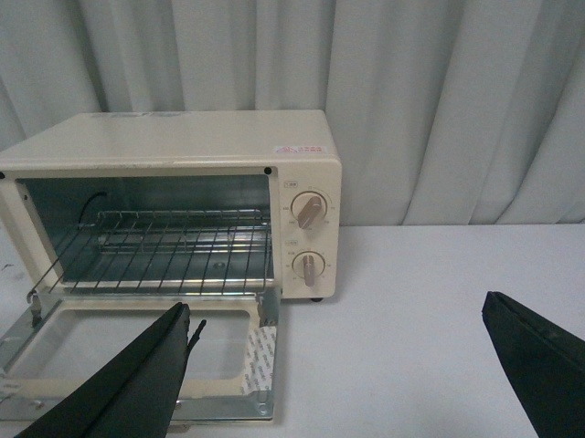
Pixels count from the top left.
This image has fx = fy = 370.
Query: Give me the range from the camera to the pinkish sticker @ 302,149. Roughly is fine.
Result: approx. 374 millimeters
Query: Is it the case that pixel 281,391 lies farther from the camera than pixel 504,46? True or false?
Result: false
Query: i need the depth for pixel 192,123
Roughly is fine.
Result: approx. 464 millimeters
